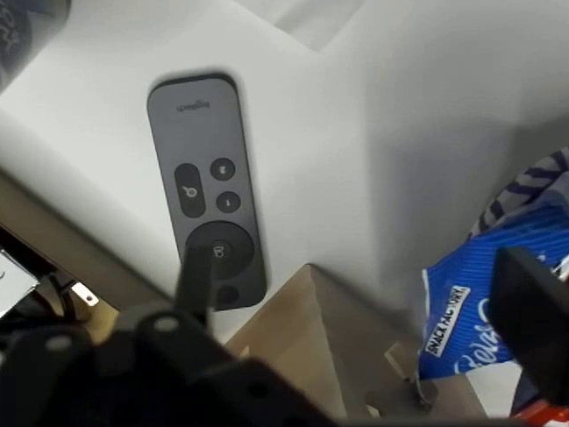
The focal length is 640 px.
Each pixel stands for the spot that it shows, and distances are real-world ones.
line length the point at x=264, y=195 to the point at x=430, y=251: 103 millimetres
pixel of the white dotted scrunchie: No white dotted scrunchie in view
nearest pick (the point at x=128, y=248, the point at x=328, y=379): The point at x=328, y=379
